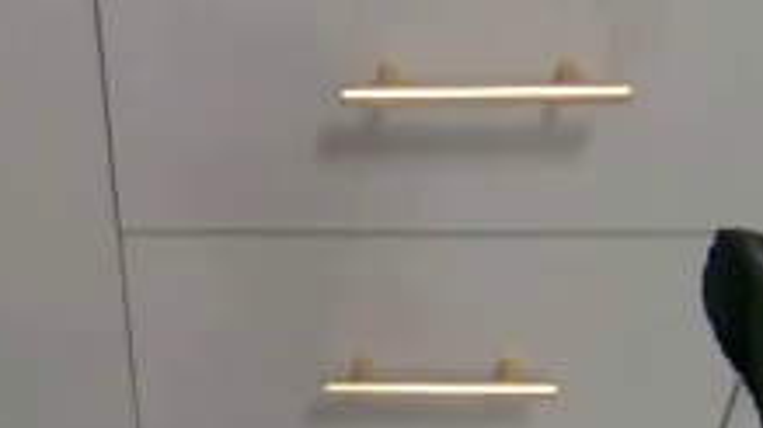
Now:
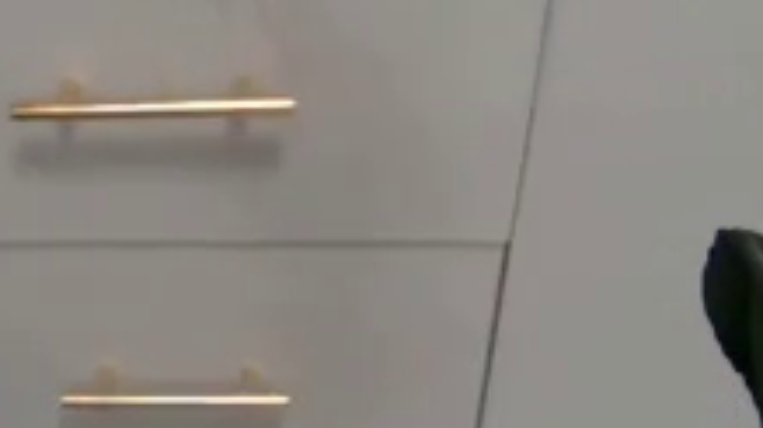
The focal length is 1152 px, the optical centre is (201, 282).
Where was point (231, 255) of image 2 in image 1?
[504, 244]
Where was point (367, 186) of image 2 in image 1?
[657, 178]
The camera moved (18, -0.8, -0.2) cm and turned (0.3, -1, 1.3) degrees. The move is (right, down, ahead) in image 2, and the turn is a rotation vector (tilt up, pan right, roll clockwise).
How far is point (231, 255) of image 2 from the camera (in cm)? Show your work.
Match in image 1: (504, 244)
Lens distortion: small
Without the rotation = (504, 244) rotated by (-0.3, 1, -1.3) degrees = (525, 243)
Disparity in x = 525 - 231 = 294 px
Pixels from centre = 525 - 201 = 324 px
Depth = (focal length * move right - pixels from centre * move ahead) / disparity = (1152 * 18 - 324 * (-0.2)) / 294 = (20736 - (-64.8)) / 294 = 20800.8 / 294 = 70.8 cm
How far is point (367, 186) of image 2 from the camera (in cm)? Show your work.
Match in image 1: (657, 178)
Lens distortion: small
Without the rotation = (657, 178) rotated by (-0.3, 1, -1.3) degrees = (678, 173)
Disparity in x = 678 - 367 = 311 px
Pixels from centre = 678 - 201 = 477 px
Depth = (focal length * move right - pixels from centre * move ahead) / disparity = (1152 * 18 - 477 * (-0.2)) / 311 = (20736 - (-95.4)) / 311 = 20831.4 / 311 = 67.0 cm
